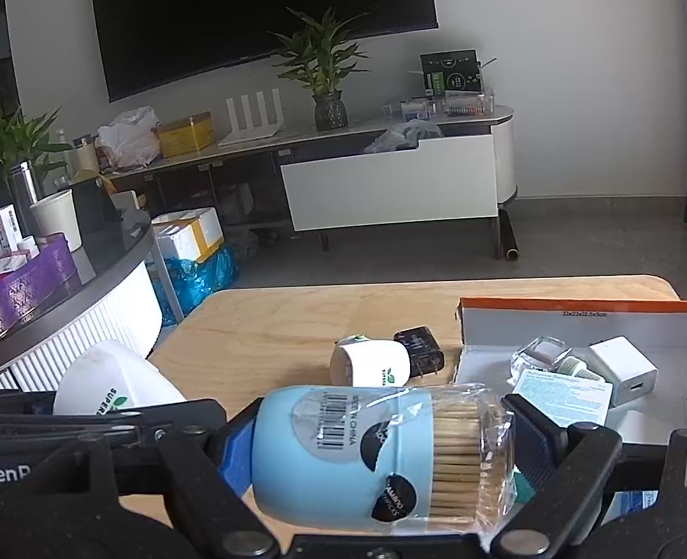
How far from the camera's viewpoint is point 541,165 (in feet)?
4.968

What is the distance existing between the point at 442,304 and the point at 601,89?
4.252 feet

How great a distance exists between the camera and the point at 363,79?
1531 mm

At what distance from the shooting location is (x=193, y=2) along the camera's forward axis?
1.468 metres

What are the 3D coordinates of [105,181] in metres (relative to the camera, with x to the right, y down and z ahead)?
(-0.825, -0.338, 1.471)

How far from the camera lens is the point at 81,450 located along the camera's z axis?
8.1 cm

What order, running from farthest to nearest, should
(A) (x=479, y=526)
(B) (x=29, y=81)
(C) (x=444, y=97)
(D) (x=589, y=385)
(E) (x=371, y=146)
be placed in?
1. (B) (x=29, y=81)
2. (C) (x=444, y=97)
3. (E) (x=371, y=146)
4. (D) (x=589, y=385)
5. (A) (x=479, y=526)

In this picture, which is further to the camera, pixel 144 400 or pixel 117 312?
pixel 117 312

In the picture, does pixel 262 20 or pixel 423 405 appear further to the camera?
pixel 262 20

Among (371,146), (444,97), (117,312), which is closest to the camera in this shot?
(117,312)

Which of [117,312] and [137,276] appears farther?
[137,276]

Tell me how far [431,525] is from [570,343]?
1.050 ft

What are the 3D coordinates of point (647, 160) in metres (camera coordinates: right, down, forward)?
(1.047, -0.425, 1.376)

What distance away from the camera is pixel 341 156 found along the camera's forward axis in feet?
4.164

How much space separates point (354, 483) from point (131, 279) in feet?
2.574

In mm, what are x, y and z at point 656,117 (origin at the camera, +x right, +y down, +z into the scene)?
(1049, -565, 1293)

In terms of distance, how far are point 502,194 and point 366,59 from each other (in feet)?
2.205

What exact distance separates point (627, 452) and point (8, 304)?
645mm

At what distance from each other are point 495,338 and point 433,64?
1264 millimetres

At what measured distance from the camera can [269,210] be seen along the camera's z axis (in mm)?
1617

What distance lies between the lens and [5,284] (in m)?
0.494

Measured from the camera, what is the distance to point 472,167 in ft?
3.843

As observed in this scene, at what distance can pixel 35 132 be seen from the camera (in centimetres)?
83.2
